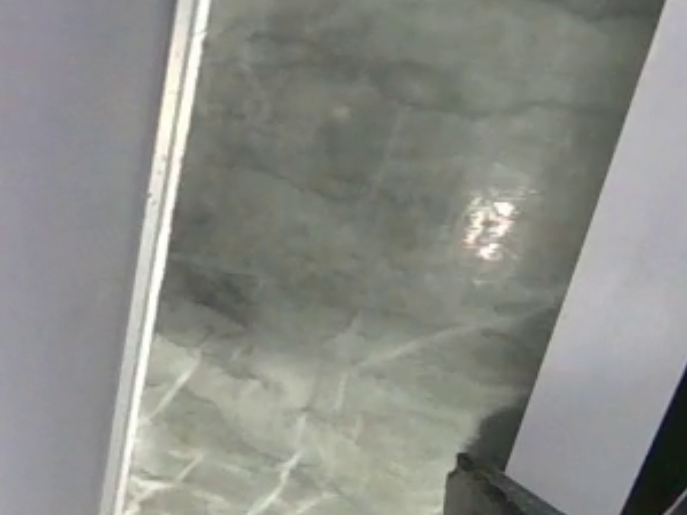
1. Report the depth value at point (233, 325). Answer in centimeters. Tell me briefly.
About 15.9 cm from the camera.
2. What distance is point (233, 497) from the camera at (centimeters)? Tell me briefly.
Close to 17.4 cm.
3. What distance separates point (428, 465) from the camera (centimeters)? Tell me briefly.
About 15.4 cm.
